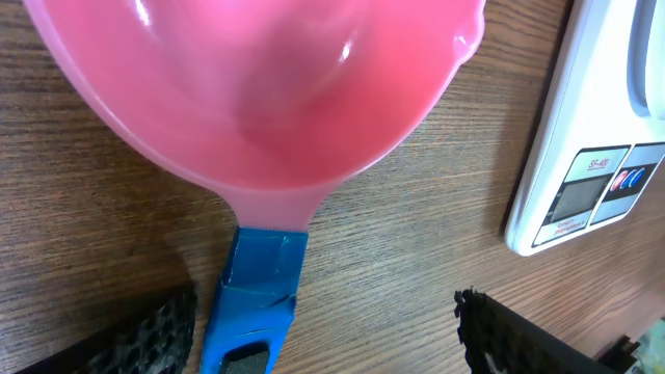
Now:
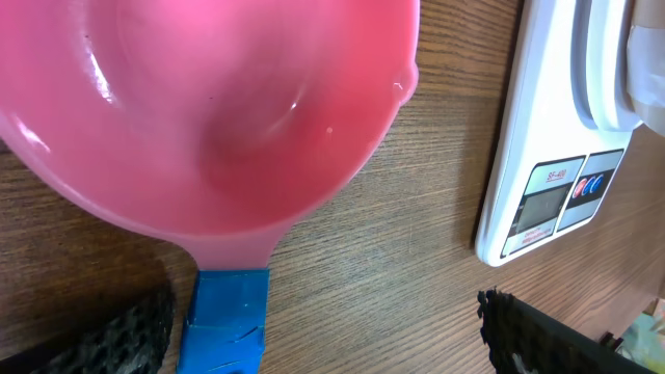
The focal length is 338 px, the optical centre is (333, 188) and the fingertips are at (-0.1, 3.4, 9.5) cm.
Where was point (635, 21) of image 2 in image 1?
out of view
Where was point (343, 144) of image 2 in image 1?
[393, 105]
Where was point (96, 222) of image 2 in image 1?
[130, 174]
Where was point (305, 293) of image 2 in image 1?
[332, 267]
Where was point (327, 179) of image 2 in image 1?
[374, 140]
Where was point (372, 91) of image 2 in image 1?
[430, 46]
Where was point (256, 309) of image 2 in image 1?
[289, 275]
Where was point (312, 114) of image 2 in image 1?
[360, 71]
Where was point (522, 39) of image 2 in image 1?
[576, 15]
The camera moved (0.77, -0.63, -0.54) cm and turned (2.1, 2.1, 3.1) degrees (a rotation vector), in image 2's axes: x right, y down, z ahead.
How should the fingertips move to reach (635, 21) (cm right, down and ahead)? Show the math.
In image 1: out of view, so can't triangulate
Depth by eye: about 13.3 cm
Right of the camera = (x - centre x) * depth / focal length = (635 - 333) * 13.3 / 338 = 11.9 cm
Down from the camera = (y - centre y) * depth / focal length = (21 - 188) * 13.3 / 338 = -6.6 cm
From the fingertips = (right, down, depth) - fingertips = (11.9, -6.6, 13.3) - (-0.1, 3.4, 9.5) = (12.0, -10.0, 3.8) cm
Between the fingers? no
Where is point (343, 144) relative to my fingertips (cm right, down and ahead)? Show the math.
In image 1: (393, 105)
Lens distortion: small
Corrected for the turn = (393, 105) rotated by (-2.1, -2.1, -3.1) degrees = (376, 116)
Disparity in x = 376 - 343 = 33 px
Pixels from centre = 376 - 333 = 43 px
Depth = (focal length * move right - pixels from centre * move ahead) / disparity = (338 * 0.77 - 43 * (-0.54)) / 33 = (260.26 - (-23.22)) / 33 = 283.48 / 33 = 8.6 cm
Right of the camera = (x - centre x) * depth / focal length = (343 - 333) * 8.6 / 338 = 0.3 cm
Down from the camera = (y - centre y) * depth / focal length = (144 - 188) * 8.6 / 338 = -1.1 cm
From the fingertips = (right, down, depth) - fingertips = (0.3, -1.1, 8.6) - (-0.1, 3.4, 9.5) = (0.4, -4.5, -0.9) cm
Between the fingers? no
